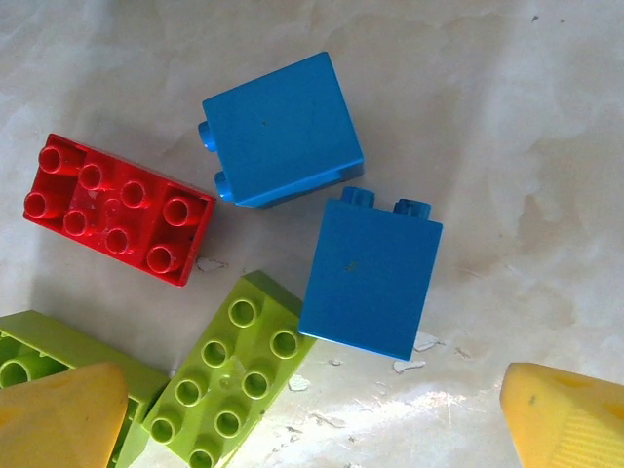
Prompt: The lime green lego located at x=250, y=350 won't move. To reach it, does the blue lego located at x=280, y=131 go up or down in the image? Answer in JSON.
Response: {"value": "down"}

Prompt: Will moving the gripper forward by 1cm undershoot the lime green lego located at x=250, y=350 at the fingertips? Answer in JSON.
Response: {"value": true}

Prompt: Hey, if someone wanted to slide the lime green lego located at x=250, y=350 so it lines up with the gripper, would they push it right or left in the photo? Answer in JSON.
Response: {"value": "right"}

